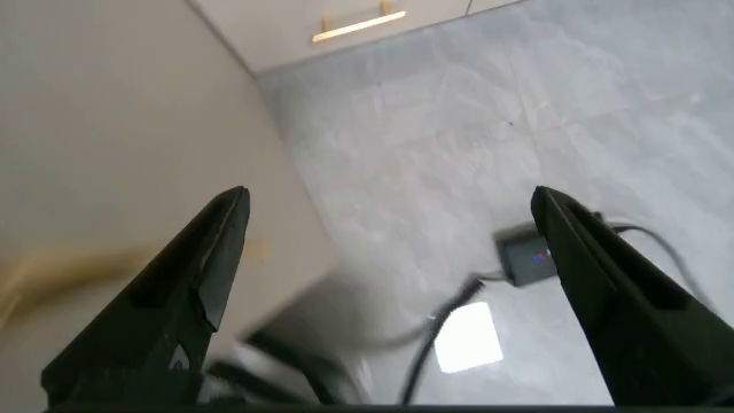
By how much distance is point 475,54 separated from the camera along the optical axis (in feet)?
2.522

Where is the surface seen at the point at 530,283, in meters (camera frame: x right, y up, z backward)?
(0.328, -0.152, -0.740)

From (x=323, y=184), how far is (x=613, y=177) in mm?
581

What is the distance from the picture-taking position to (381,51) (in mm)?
771

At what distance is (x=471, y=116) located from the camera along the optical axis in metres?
0.766

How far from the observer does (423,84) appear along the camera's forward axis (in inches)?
30.30

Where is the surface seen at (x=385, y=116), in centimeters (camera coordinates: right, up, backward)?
(4.3, 18.6, -77.1)

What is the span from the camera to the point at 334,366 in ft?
2.471

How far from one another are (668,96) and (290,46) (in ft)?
2.442

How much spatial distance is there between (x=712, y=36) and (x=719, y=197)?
0.325m

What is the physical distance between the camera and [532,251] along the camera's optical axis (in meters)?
0.719

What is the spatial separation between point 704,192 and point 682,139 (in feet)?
0.367

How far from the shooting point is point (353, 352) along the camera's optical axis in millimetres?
754

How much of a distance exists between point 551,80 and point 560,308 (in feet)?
1.502

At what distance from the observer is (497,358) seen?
29.02 inches

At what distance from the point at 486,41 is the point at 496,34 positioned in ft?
0.078

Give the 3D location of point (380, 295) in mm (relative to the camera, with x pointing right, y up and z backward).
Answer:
(31, -178, -757)

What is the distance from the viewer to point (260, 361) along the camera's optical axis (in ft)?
1.729
